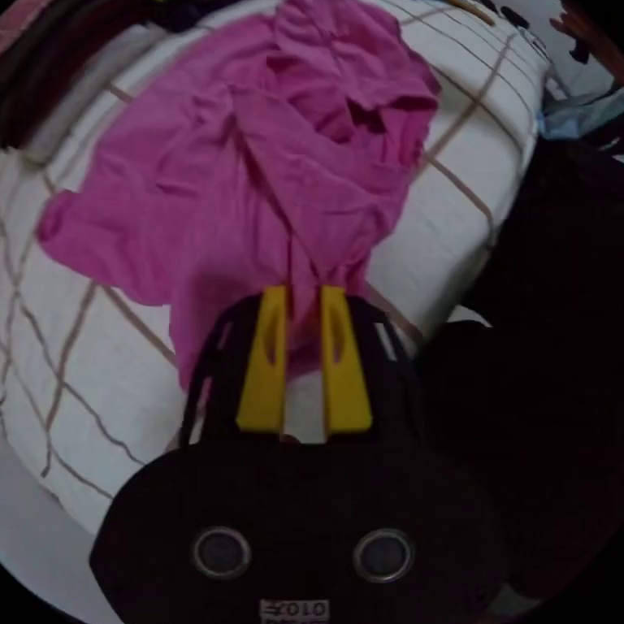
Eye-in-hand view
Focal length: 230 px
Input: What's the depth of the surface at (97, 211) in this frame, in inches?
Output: 6 in.
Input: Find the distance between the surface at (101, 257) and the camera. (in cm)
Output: 17 cm.
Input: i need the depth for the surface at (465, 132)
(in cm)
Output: 21 cm.
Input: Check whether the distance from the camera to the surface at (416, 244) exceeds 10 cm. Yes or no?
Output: Yes.
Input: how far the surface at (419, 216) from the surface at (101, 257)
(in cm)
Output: 34 cm.
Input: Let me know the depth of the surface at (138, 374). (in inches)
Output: 8 in.
